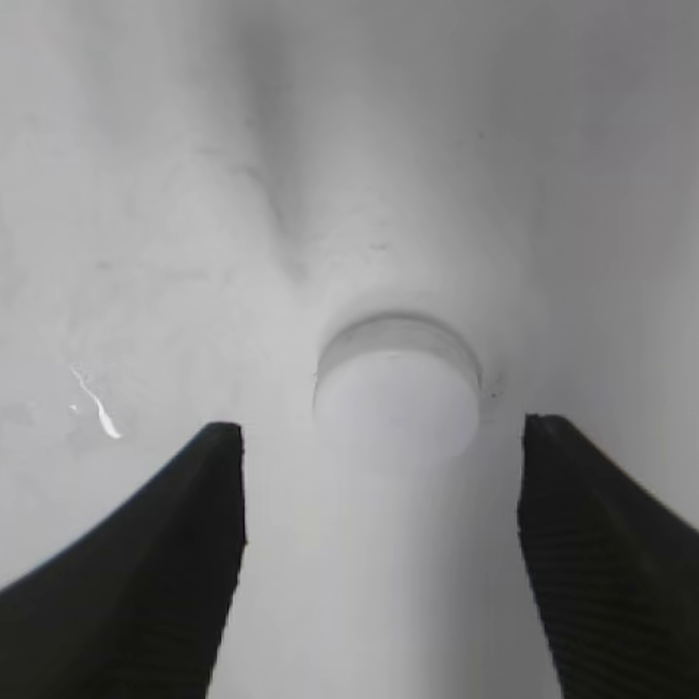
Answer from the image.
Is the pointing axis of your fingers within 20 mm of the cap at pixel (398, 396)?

Yes.

